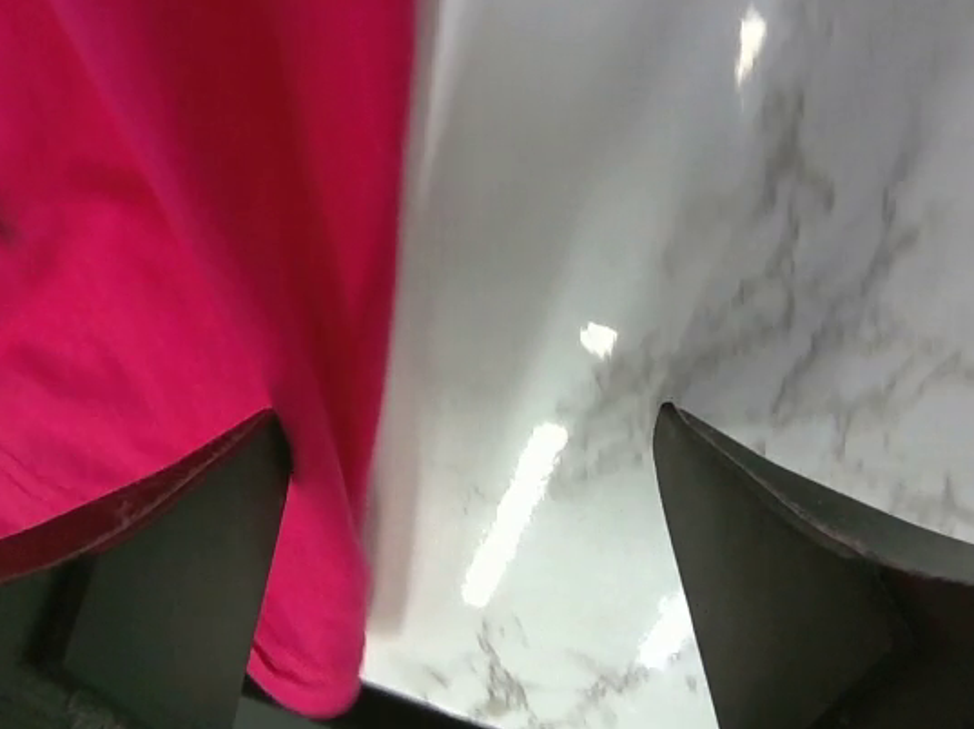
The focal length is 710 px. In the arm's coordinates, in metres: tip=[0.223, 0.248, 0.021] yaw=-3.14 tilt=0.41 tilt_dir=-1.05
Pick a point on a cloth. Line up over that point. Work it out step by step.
Cloth: pixel (158, 82)
Where the gripper would land: (481, 395)
Offset right in the image ≈ -0.054 m
Offset up in the image ≈ 0.068 m
Image right, in the arm's axes = (cos(yaw), sin(yaw)) = (cos(-3.14), sin(-3.14)) = (-1.000, -0.002)
Image up, in the arm's axes = (-sin(yaw), cos(yaw)) = (0.002, -1.000)
Move = offset right × image right + offset up × image up = -0.054 × (-1.000, -0.002) + 0.068 × (0.002, -1.000) = (0.054, -0.068) m
Goal = tip + move = (0.223, 0.248) + (0.054, -0.068) = (0.277, 0.180) m
Length of the move = √(0.054² + (-0.068)²) = 0.087 m
Lined up to begin with (within 0.02 m)? 0.087 ≥ 0.02, so no
